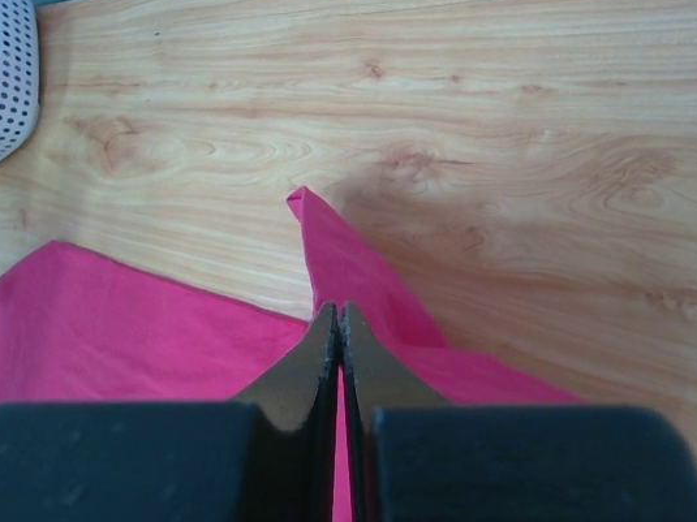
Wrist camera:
- est. distance the surface at x=469, y=194 to the surface at x=525, y=329 (metres): 0.079
- more distant of the surface at x=163, y=458 / the surface at x=525, y=329: surface at x=525, y=329
- farther object (the surface at x=623, y=145 | the surface at x=162, y=259): surface at x=162, y=259
